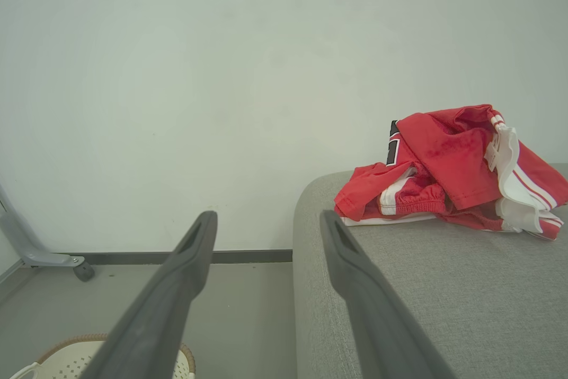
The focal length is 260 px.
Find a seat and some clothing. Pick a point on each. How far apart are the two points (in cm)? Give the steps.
Seat: at (469, 286), depth ~ 28.2 cm
Clothing: at (452, 169), depth ~ 33.1 cm
Difference across the image ~ 13.8 cm
Depth difference = 33.1 - 28.2 = 4.9 cm
Total distance = sqrt(difference across the image**2 + depth difference**2) = sqrt(13.8**2 + 4.9**2) = 14.6 cm
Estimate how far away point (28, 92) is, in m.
0.591
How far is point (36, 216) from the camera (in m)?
0.777
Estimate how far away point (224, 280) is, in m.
0.788
